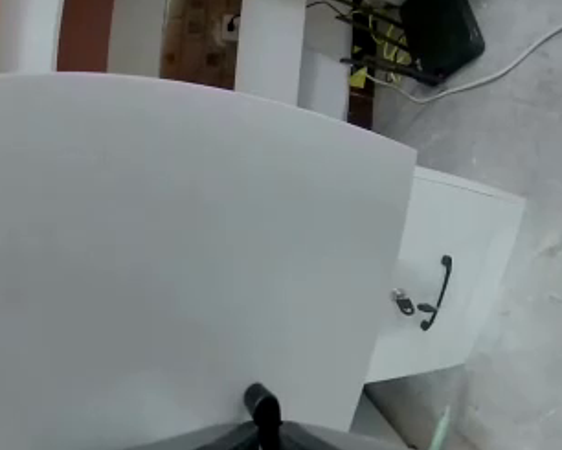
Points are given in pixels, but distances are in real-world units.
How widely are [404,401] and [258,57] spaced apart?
913 mm

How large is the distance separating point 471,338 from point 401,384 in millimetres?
279

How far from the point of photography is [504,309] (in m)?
0.39

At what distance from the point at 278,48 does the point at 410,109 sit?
36.1 cm

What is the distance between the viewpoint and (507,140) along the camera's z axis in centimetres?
42.3

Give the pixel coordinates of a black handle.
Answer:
(443, 285)

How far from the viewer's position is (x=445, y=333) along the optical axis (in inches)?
15.60

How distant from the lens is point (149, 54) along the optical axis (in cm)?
58.5

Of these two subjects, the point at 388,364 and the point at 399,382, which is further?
the point at 399,382

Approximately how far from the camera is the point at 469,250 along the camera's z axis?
367mm

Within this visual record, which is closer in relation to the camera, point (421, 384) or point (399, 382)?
point (421, 384)

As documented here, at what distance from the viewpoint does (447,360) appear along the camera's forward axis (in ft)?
1.38

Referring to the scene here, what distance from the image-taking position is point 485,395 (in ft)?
1.25

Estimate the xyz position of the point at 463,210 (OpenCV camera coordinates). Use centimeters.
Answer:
(24.5, -2.8, 34.5)

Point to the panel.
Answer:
(134, 259)

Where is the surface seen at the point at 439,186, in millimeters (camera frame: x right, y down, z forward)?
(195, -53, 326)

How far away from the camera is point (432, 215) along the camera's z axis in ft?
1.09

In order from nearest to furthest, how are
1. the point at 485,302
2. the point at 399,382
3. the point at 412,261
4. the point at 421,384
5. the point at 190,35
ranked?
the point at 412,261, the point at 485,302, the point at 421,384, the point at 399,382, the point at 190,35

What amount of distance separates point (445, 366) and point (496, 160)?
387 mm
